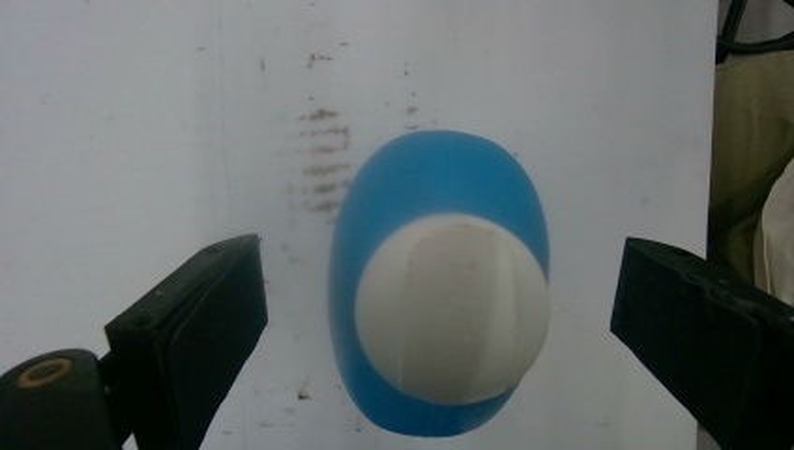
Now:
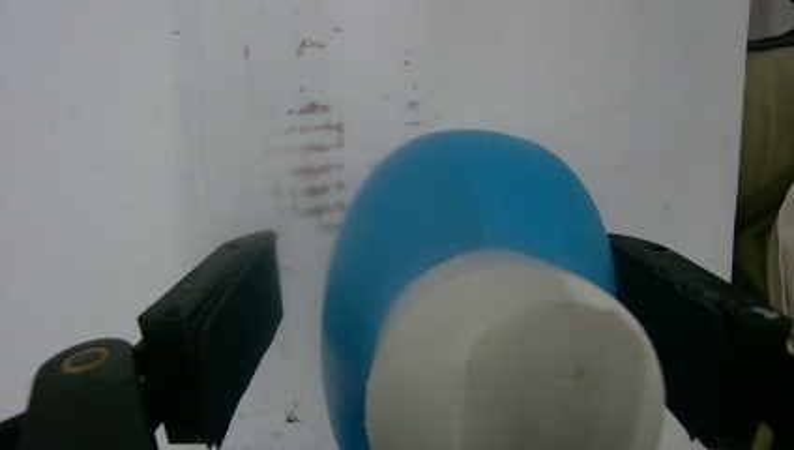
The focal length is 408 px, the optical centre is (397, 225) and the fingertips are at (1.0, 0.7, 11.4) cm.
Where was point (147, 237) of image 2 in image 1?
[172, 231]
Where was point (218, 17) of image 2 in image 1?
[238, 35]
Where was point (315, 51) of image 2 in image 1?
[324, 64]
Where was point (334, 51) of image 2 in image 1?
[341, 63]
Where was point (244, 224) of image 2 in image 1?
[259, 219]
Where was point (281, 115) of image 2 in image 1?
[293, 121]
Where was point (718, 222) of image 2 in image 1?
[693, 215]
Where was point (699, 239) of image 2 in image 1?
[675, 231]
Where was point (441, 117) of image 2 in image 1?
[436, 121]
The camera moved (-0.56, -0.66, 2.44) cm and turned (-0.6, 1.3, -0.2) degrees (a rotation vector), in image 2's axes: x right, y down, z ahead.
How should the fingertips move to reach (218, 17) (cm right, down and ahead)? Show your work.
In image 1: (238, 35)
Lens distortion: small
With the camera's turn undone = (238, 35) rotated by (0.6, -1.3, 0.2) degrees = (227, 27)
Parallax in y = 27 - 17 = 10 px
Pixels from centre = 27 - 225 = -198 px
Depth = (focal length * move down - pixels from centre * move ahead) / parallax = (408 * (-0.66) - (-198) * 2.44) / 10 = (-269.28 - (-483.12)) / 10 = 213.84 / 10 = 21.4 cm
Right of the camera = (x - centre x) * depth / focal length = (218 - 397) * 21.4 / 408 = -9.4 cm
Down from the camera = (y - centre y) * depth / focal length = (17 - 225) * 21.4 / 408 = -10.9 cm
Offset = (right, down, depth) - fingertips = (-9.4, -10.9, 21.4) - (1.0, 0.7, 11.4) = (-10.4, -11.6, 10.0) cm
Between the fingers? no
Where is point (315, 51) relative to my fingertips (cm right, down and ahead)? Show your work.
In image 1: (324, 64)
Lens distortion: small
With the camera's turn undone = (324, 64) rotated by (0.6, -1.3, 0.2) degrees = (315, 58)
Parallax in y = 58 - 51 = 7 px, too small to triangulate
Depth by eye ~ 22.1 cm
Right of the camera = (x - centre x) * depth / focal length = (315 - 397) * 22.1 / 408 = -4.4 cm
Down from the camera = (y - centre y) * depth / focal length = (51 - 225) * 22.1 / 408 = -9.4 cm
Offset = (right, down, depth) - fingertips = (-4.4, -9.4, 22.1) - (1.0, 0.7, 11.4) = (-5.4, -10.1, 10.7) cm
Between the fingers? no
